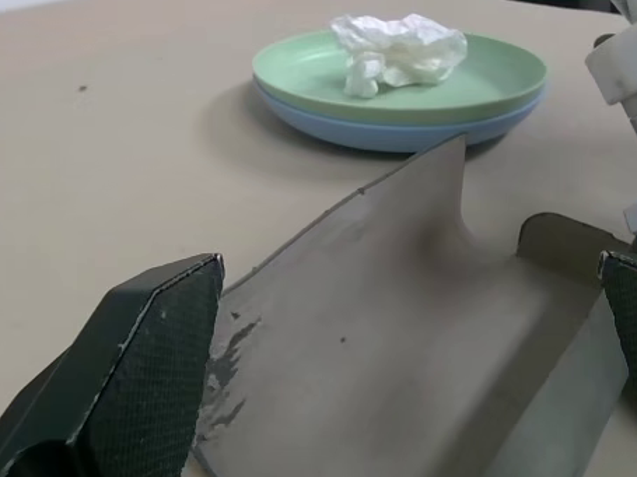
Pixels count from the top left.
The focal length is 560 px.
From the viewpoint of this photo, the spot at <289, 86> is 0.382 metres away.
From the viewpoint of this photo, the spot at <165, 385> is 0.077 metres away.
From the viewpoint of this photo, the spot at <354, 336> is 0.210 metres away.
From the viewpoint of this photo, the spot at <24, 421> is 0.061 metres away.
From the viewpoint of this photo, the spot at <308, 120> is 0.322 metres away.
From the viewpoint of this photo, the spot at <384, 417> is 0.184 metres away.
